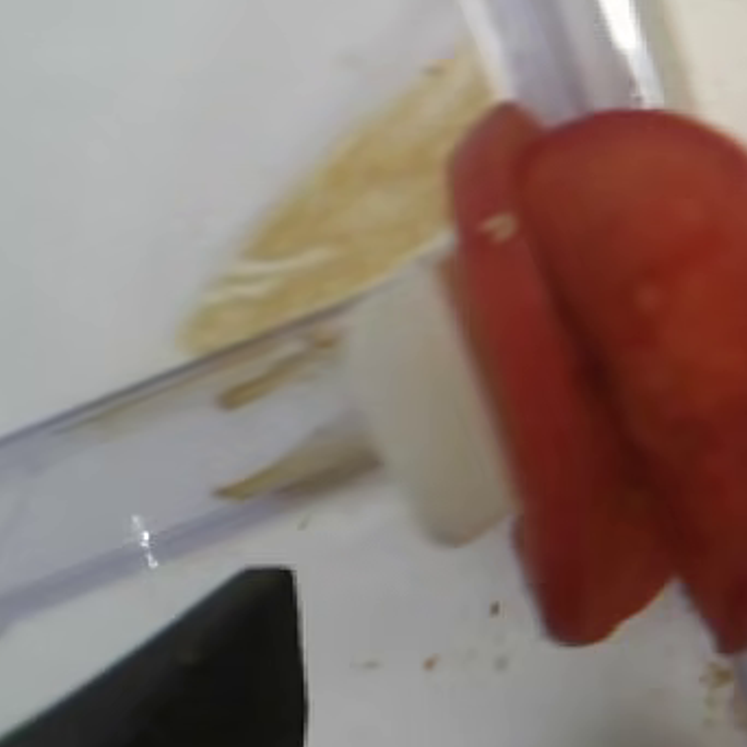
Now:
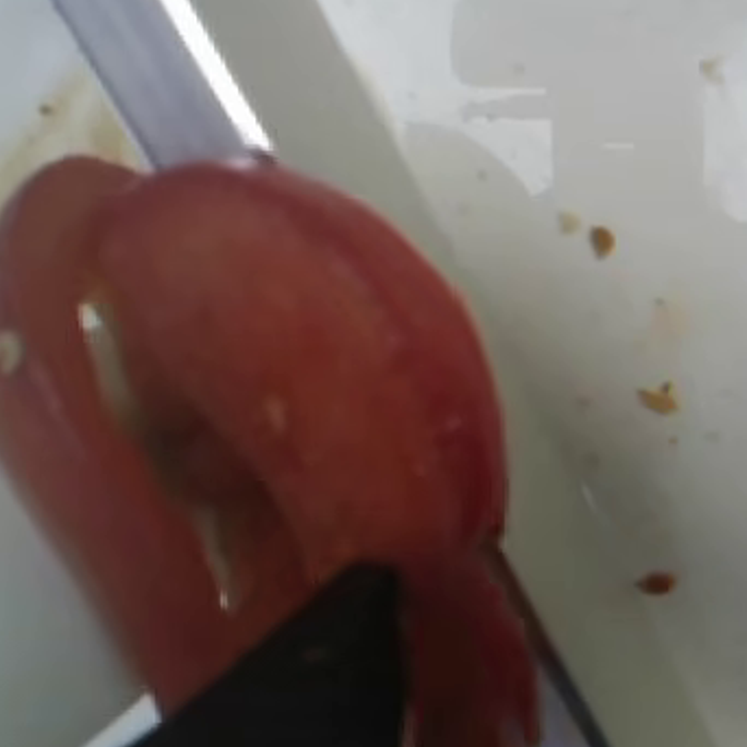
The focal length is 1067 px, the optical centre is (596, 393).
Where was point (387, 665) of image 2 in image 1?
on the gripper
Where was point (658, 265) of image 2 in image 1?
out of view
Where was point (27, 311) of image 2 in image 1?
[502, 204]
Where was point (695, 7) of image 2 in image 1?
out of view
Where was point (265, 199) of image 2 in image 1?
[682, 138]
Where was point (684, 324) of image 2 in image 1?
out of view
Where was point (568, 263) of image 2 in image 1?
out of view
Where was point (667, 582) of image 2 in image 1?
out of view
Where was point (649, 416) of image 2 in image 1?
out of view
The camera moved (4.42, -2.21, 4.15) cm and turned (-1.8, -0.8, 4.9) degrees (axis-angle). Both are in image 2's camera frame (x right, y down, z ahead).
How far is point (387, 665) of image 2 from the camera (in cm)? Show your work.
Same point in image 1: it moves with the camera, so can't triangulate
Estimated depth: about 11.2 cm
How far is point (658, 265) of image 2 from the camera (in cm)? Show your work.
Same point in image 1: out of view, so can't triangulate
Estimated depth: about 15.3 cm
